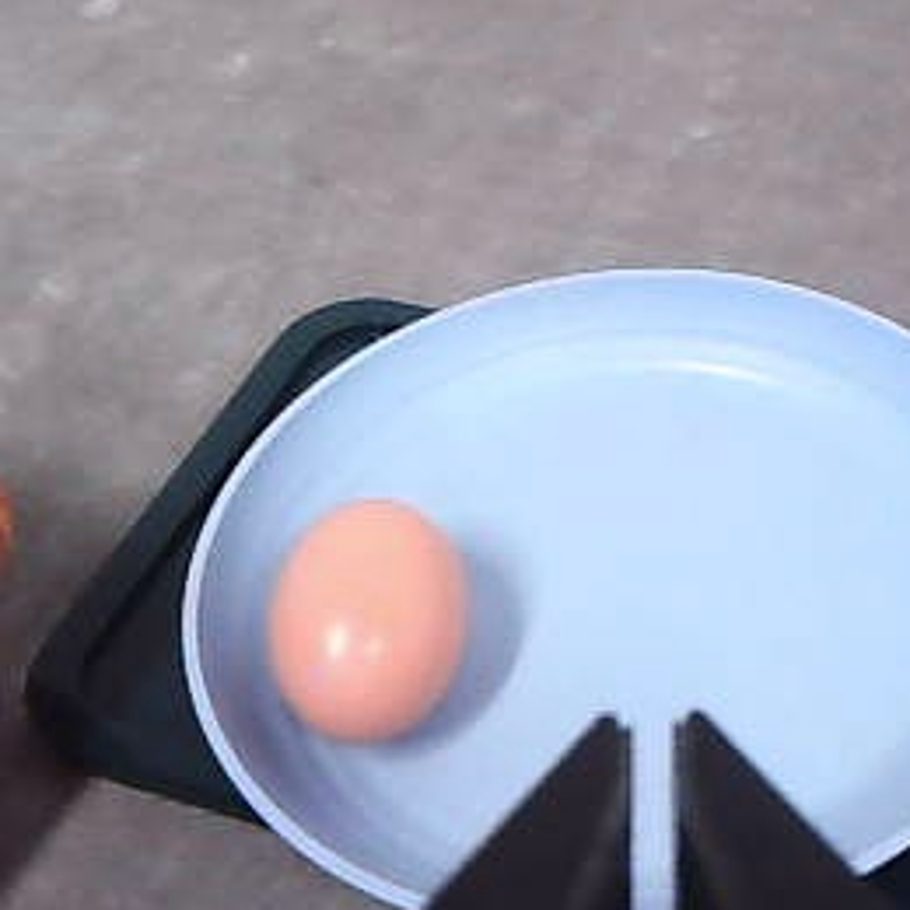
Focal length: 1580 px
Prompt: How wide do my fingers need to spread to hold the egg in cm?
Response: 4 centimetres

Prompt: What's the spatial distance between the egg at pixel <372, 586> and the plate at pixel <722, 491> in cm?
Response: 10 centimetres

